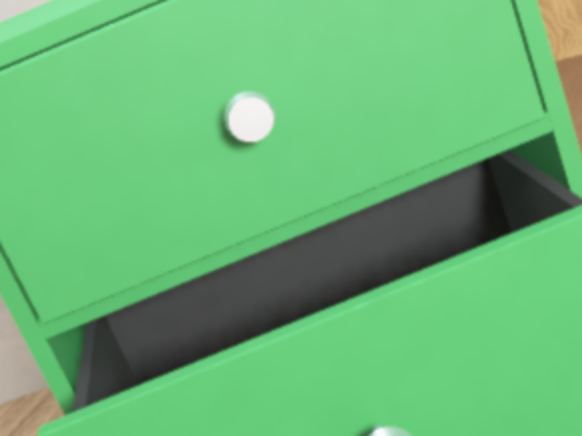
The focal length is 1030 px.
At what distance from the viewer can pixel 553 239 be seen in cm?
50.7

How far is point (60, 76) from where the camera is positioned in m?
0.565

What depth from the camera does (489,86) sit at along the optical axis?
1.965ft

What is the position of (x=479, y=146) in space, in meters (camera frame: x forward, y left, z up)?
(0.621, -0.112, 0.043)

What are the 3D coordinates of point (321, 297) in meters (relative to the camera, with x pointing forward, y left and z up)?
(0.760, -0.023, -0.059)

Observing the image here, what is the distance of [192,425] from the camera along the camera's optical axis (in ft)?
1.671

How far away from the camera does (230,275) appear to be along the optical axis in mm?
746

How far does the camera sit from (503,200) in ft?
2.464

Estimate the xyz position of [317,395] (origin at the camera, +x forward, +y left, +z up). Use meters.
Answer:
(0.514, -0.014, -0.089)

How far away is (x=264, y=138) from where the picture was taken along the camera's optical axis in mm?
590

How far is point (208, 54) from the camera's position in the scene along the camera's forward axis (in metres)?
0.572

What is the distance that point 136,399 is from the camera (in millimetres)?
501
